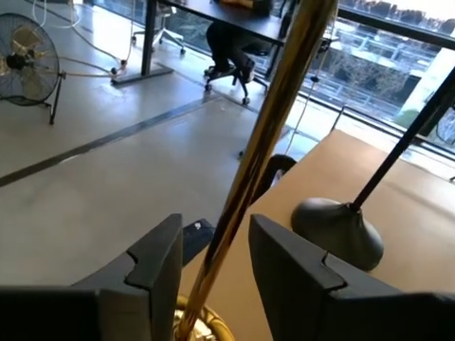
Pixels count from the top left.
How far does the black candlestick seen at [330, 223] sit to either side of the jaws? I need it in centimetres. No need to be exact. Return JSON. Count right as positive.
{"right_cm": 9}

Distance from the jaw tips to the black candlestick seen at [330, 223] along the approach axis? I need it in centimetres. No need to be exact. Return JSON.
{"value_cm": 10}

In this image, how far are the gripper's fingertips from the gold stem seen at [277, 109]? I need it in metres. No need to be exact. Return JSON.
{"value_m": 0.06}

